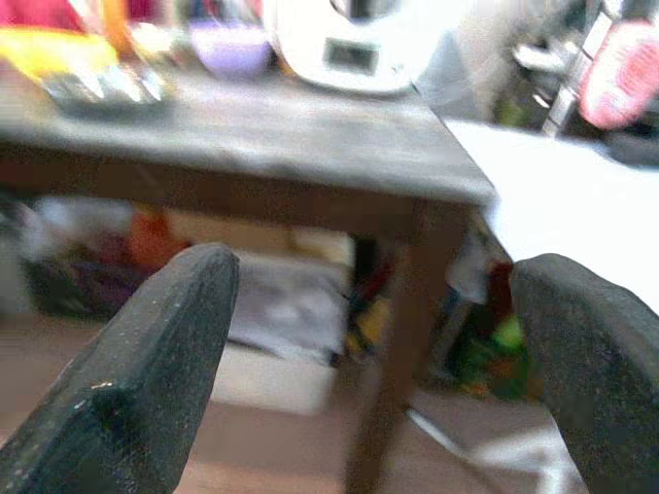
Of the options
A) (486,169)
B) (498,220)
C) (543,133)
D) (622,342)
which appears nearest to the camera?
(622,342)

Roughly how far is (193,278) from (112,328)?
0.017 meters

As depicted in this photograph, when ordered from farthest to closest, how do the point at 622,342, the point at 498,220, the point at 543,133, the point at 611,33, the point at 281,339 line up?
the point at 281,339, the point at 543,133, the point at 611,33, the point at 498,220, the point at 622,342

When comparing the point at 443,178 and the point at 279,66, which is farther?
the point at 279,66

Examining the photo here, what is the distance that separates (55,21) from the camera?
0.786 m

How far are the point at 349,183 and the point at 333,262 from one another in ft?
2.087

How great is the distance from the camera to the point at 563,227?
14.87 inches

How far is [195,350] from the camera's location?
2.98 inches

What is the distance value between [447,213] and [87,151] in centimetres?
41.2

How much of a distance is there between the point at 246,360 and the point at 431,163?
62.1cm

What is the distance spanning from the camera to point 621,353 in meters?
0.064

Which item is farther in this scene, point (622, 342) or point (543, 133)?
point (543, 133)

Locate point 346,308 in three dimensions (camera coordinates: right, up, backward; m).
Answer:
(0.040, -0.157, -0.970)

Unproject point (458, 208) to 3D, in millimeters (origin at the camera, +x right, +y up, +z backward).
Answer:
(146, 36, -473)

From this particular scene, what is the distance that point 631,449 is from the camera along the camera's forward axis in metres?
0.064

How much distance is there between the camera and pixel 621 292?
7.5 cm

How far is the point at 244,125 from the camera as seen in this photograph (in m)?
0.535

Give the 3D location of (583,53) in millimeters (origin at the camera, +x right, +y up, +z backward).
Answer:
(418, 307, -689)

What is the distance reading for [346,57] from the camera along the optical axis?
2.559ft

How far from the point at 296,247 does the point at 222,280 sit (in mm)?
1008

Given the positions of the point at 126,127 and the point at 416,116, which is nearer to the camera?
the point at 126,127

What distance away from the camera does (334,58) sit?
0.781m

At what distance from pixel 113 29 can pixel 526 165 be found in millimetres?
756
